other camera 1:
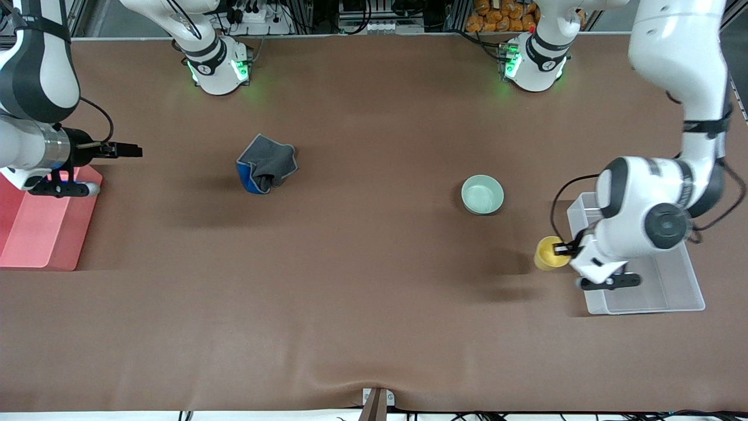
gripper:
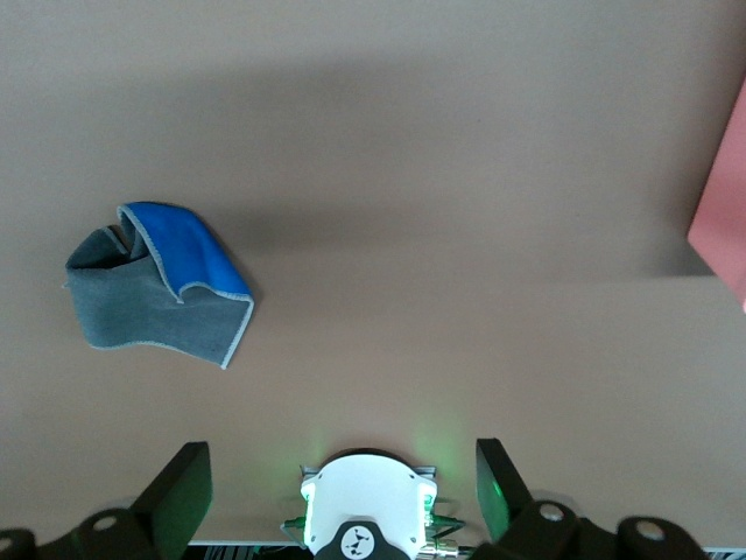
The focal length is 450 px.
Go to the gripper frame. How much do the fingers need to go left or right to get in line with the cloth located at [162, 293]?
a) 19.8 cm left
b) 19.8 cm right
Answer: a
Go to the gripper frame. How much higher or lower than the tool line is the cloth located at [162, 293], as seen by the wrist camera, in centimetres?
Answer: 1.5 cm up
